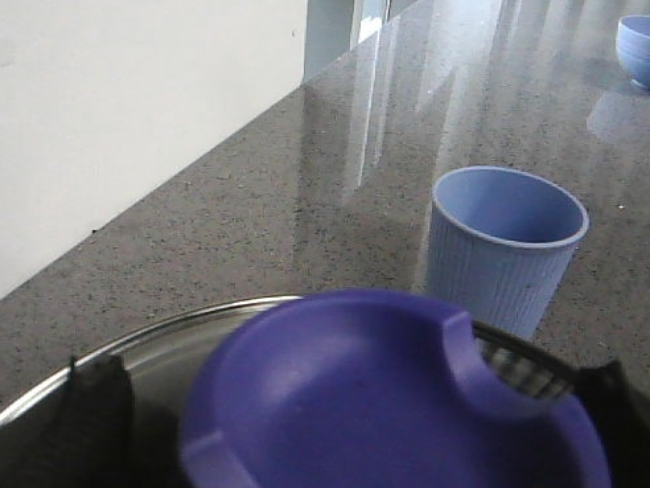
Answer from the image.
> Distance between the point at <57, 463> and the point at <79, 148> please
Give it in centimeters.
37.7
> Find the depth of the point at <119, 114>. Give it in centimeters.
46.1
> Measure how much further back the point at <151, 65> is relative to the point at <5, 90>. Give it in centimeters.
11.8
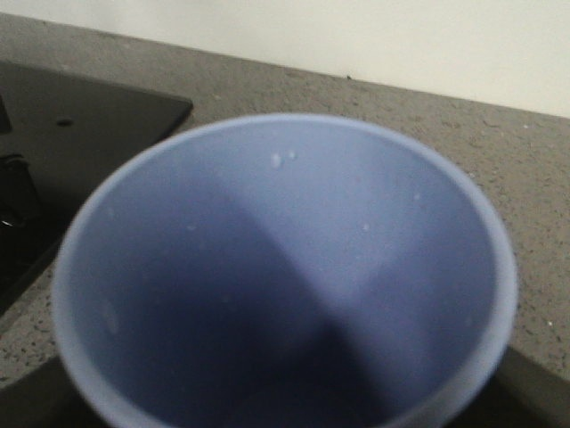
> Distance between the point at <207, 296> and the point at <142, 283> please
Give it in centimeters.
2.7
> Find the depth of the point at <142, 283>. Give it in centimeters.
10.6
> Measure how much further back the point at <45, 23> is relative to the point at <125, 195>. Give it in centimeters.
34.0
